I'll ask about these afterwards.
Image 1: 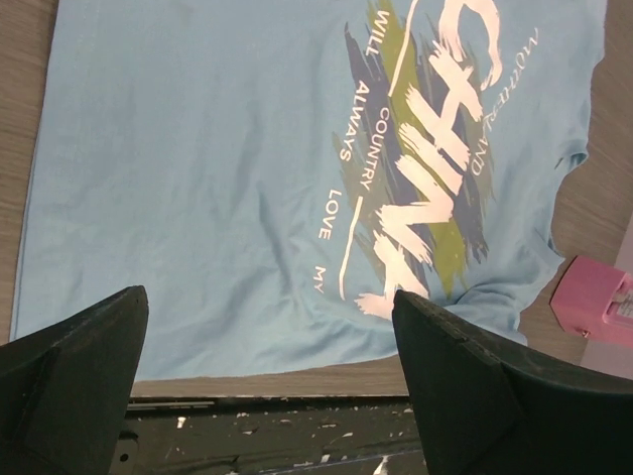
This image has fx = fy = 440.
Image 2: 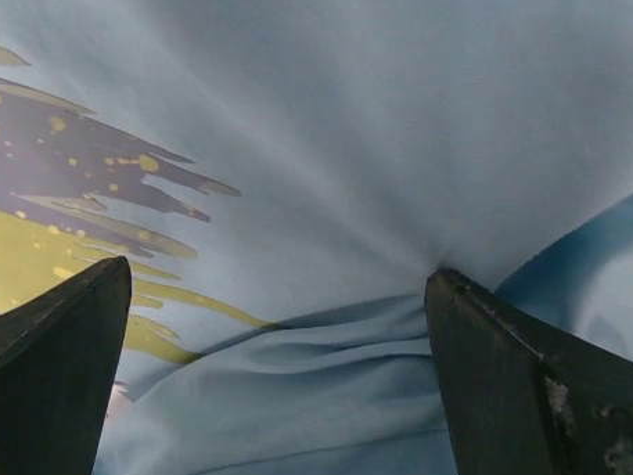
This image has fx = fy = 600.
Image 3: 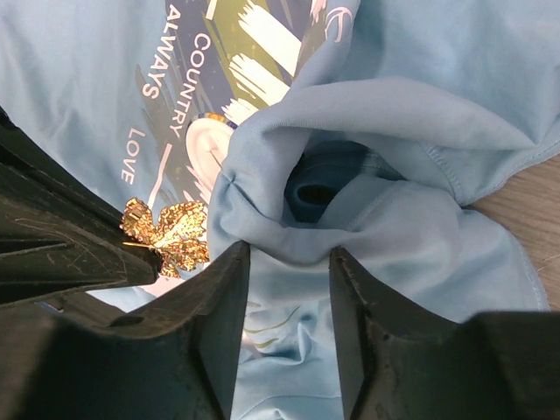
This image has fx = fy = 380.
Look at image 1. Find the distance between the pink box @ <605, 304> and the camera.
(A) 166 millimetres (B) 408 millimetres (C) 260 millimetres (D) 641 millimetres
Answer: D
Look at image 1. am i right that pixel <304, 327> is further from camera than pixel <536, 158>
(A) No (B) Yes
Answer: A
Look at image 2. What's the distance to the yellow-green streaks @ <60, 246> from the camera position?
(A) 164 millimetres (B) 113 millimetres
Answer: A
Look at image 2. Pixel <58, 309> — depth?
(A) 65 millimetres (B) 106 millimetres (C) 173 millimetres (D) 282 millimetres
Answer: B
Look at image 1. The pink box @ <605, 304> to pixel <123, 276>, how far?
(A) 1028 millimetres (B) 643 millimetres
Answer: B
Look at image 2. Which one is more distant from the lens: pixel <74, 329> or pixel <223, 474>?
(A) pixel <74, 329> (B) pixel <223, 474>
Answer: B
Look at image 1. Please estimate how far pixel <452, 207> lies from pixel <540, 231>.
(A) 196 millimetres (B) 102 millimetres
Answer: A
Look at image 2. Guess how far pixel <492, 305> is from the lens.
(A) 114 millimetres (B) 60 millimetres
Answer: A
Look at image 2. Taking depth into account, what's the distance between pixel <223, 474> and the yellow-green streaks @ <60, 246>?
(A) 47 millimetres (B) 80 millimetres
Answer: B
